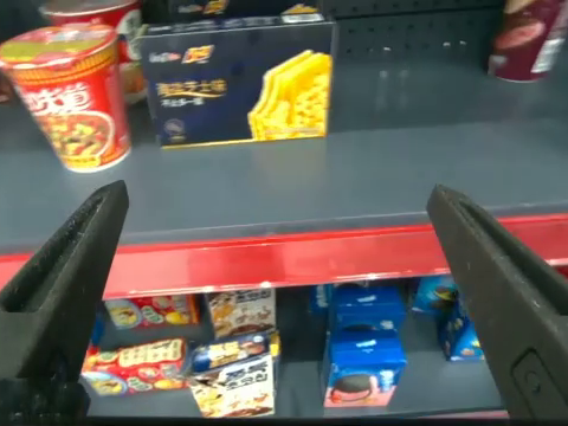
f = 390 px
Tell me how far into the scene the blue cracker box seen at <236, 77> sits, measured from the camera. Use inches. approx. 12.7 inches
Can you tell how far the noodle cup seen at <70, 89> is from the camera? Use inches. approx. 10.9 inches
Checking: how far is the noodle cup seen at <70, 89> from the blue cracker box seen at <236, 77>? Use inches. approx. 5.1 inches
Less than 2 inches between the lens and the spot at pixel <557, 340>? no
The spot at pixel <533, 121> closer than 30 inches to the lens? yes
